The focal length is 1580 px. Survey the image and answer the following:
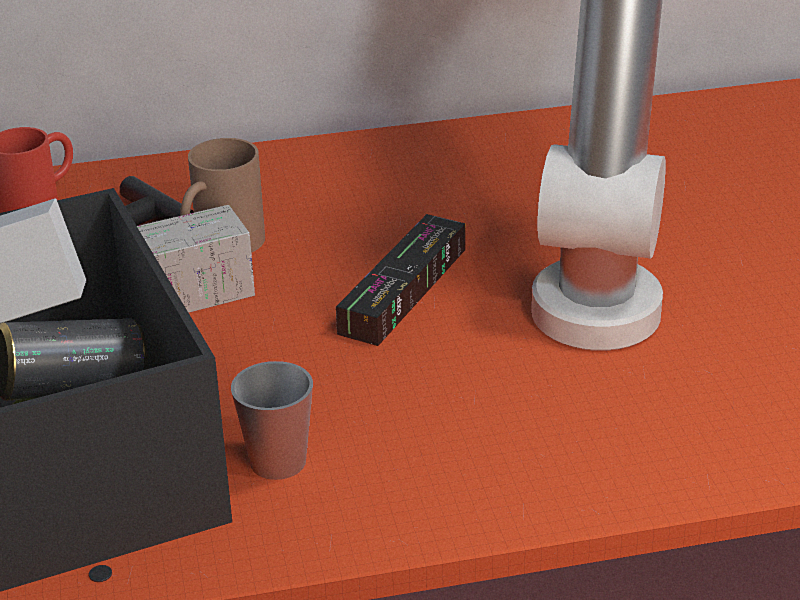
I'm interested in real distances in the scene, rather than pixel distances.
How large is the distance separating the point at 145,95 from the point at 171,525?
0.807 meters

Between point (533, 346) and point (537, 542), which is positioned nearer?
point (537, 542)

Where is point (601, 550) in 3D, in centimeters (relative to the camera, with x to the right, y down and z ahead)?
(16.7, 20.8, 131.5)

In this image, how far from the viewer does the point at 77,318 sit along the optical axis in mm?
1513

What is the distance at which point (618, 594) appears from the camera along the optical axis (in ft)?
7.912

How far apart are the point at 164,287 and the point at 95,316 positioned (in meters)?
0.221

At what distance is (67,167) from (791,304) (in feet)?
2.676

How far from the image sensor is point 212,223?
62.74 inches

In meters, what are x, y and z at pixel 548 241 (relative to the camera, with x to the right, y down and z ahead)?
(0.141, -0.055, 1.499)

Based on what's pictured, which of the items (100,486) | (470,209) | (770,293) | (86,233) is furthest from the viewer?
(470,209)

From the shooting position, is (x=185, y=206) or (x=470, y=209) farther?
(x=470, y=209)

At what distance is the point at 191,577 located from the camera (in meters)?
1.275

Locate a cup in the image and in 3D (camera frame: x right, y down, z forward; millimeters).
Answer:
[277,427], at (-103, 107, 1333)

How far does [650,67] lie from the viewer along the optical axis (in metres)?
1.441

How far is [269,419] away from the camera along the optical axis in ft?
4.353

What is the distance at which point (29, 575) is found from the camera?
126.9 centimetres

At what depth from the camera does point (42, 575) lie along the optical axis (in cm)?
127.5

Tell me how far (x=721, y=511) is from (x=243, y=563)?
1.315 feet
